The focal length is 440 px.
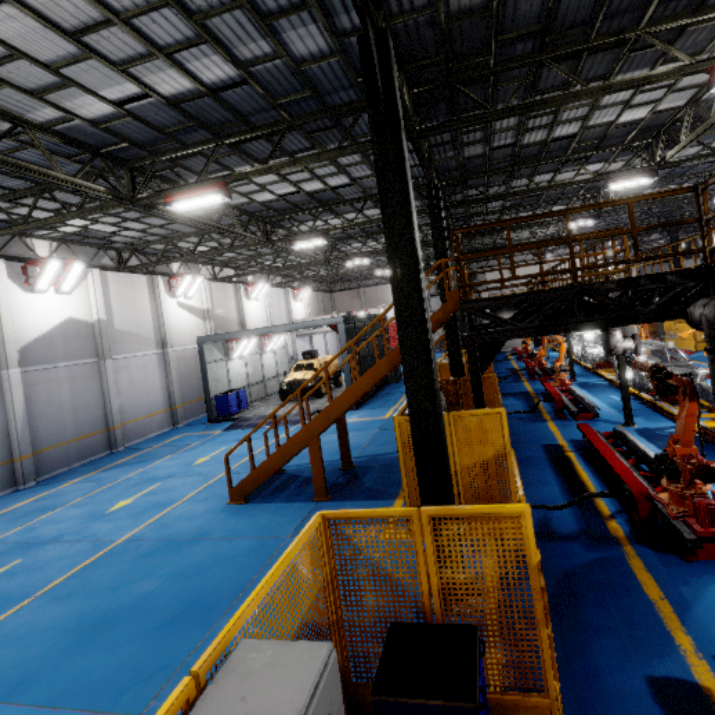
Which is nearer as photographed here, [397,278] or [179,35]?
[397,278]

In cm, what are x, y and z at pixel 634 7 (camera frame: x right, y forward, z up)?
(516, 761, 654)

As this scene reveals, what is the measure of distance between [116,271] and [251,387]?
9981 millimetres

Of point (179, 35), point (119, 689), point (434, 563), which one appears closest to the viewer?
point (434, 563)

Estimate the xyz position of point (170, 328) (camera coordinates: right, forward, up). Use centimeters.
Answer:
(-1000, 2406, 167)

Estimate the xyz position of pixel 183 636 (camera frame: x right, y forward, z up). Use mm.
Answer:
(-2449, 6658, -3905)

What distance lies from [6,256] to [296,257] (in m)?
16.8

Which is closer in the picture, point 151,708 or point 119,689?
point 151,708

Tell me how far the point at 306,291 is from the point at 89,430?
968 inches

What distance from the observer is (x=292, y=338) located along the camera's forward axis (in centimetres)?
3875

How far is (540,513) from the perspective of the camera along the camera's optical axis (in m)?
8.54

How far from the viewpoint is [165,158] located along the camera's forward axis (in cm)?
1135

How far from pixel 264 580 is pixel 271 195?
1499 centimetres

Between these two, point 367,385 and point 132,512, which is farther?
point 132,512

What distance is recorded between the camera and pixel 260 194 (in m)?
15.7

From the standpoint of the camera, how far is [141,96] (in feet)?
28.3

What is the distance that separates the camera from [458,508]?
411 centimetres

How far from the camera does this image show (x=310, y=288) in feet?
134

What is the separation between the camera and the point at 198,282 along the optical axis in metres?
25.4

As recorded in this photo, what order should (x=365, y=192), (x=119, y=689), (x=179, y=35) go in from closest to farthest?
(x=119, y=689), (x=179, y=35), (x=365, y=192)

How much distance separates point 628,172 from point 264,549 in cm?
1651

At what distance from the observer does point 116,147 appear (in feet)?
34.9

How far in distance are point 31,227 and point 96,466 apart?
30.7 feet
